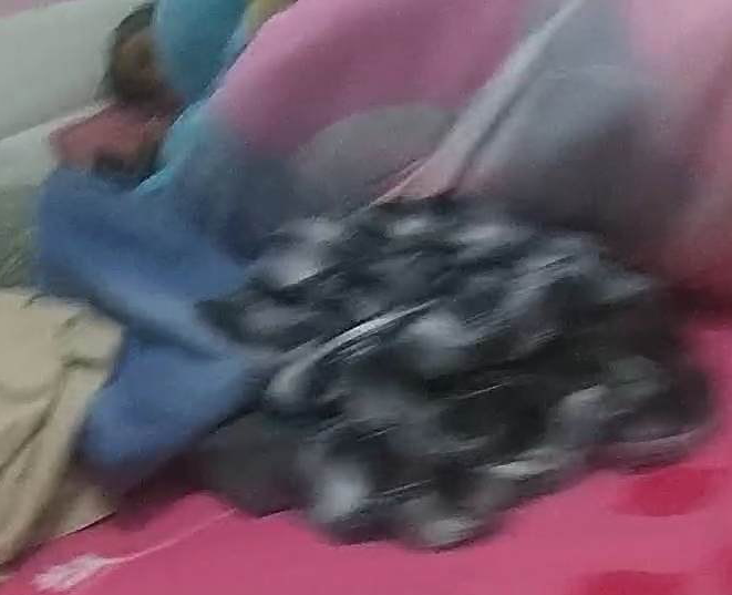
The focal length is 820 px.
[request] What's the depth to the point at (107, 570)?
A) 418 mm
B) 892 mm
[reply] A) 418 mm
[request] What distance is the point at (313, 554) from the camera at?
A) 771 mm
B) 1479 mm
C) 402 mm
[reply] C) 402 mm
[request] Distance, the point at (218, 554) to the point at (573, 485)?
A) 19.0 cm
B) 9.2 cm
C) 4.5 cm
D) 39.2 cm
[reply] A) 19.0 cm
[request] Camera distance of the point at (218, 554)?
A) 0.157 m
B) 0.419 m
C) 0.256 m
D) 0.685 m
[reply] B) 0.419 m
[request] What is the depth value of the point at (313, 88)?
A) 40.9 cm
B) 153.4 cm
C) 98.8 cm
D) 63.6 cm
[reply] D) 63.6 cm
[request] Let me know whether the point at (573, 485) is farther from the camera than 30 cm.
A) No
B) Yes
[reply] B) Yes
